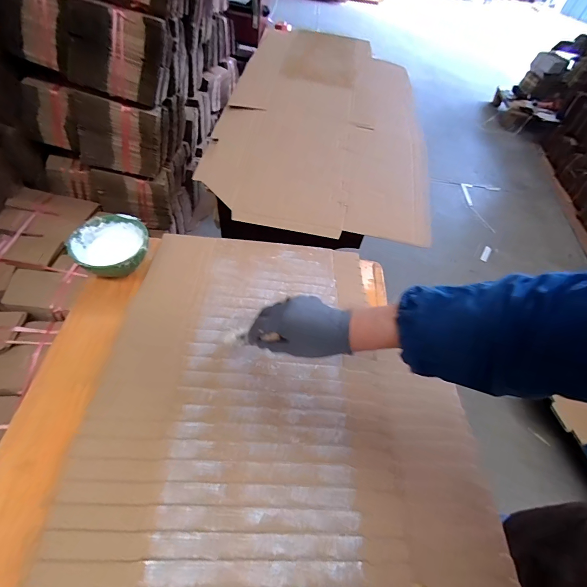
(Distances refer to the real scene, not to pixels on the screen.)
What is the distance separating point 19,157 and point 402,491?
1.46 metres

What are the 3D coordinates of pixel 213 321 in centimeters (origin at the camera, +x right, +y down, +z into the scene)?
(-13.9, 4.9, 56.8)

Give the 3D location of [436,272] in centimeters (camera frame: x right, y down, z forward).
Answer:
(84.8, -12.4, 194.4)

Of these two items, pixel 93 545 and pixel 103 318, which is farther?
pixel 103 318

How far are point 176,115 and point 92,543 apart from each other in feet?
4.50

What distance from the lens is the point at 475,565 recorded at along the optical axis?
40.7 centimetres

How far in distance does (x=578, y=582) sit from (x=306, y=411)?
1.194ft

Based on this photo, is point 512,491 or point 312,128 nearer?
point 312,128

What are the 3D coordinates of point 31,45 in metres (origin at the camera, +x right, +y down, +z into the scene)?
(-0.737, -0.698, 0.919)

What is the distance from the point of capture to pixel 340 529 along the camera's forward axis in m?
0.40

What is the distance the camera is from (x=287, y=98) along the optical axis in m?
0.94

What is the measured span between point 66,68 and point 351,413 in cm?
120.1

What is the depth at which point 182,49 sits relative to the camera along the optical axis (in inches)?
48.27

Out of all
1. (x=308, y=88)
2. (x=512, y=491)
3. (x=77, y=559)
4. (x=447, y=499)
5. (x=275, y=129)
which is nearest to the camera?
(x=77, y=559)

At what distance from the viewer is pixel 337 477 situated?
1.417 feet

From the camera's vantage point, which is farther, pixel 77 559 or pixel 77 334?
pixel 77 334

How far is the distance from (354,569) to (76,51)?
1.32 m

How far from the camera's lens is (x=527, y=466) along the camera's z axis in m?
1.32

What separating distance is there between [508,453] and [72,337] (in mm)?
1608

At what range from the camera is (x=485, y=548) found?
421mm

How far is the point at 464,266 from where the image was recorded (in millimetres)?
1932

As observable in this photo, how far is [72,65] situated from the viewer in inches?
36.91

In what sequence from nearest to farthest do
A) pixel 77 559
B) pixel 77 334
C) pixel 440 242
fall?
1. pixel 77 559
2. pixel 77 334
3. pixel 440 242
